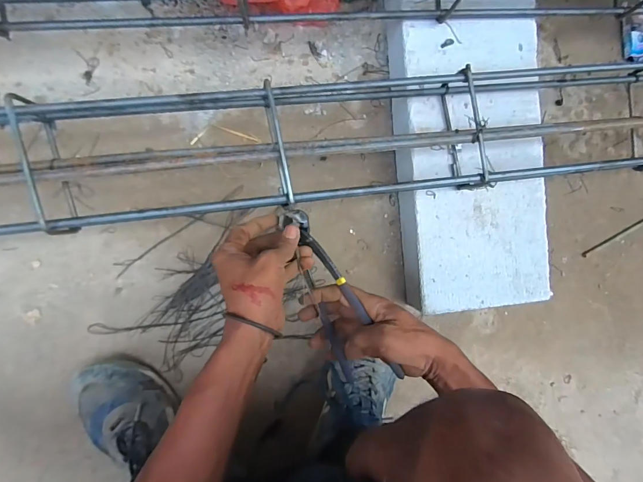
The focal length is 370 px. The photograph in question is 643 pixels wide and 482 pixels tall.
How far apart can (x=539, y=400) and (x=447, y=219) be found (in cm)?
36.9

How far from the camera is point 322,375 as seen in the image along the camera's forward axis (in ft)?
1.751

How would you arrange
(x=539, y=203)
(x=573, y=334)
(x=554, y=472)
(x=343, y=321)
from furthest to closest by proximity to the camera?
(x=573, y=334) → (x=539, y=203) → (x=343, y=321) → (x=554, y=472)

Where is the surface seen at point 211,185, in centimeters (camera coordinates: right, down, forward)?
(-15.7, -8.0, 55.4)

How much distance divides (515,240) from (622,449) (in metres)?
0.456

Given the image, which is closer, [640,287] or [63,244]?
[63,244]

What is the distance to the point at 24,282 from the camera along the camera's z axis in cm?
53.3

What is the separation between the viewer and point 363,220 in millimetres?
572

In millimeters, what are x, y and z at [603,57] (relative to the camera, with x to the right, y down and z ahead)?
(480, -312, 599)

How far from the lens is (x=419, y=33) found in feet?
1.604

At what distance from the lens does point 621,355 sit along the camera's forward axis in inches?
24.07

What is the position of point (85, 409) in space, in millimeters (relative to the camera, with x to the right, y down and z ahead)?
(-296, 213, 494)

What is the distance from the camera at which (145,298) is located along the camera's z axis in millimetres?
541

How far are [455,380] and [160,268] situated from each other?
0.414 metres

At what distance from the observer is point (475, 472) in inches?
6.42

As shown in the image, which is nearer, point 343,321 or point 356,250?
point 343,321

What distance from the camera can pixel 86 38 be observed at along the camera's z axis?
1.735 ft

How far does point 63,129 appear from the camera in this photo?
1.748 ft

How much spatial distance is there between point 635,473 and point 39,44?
1.151m

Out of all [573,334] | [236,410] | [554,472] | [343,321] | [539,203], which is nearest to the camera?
[554,472]

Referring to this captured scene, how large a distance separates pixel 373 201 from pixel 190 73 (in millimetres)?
323

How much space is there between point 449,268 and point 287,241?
0.809ft
